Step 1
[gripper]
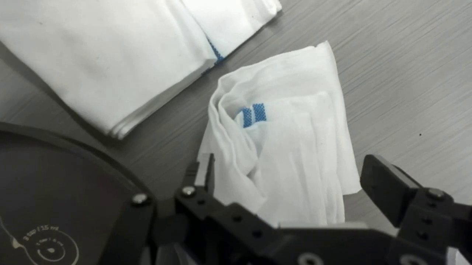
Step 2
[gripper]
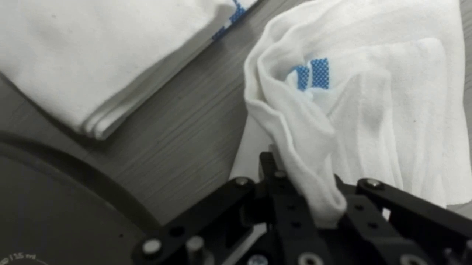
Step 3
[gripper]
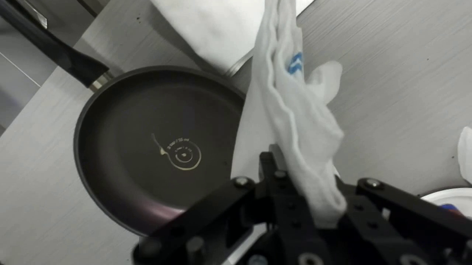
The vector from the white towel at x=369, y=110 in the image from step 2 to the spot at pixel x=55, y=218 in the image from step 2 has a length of 24 centimeters.
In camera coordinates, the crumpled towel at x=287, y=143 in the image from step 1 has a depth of 22 centimeters.
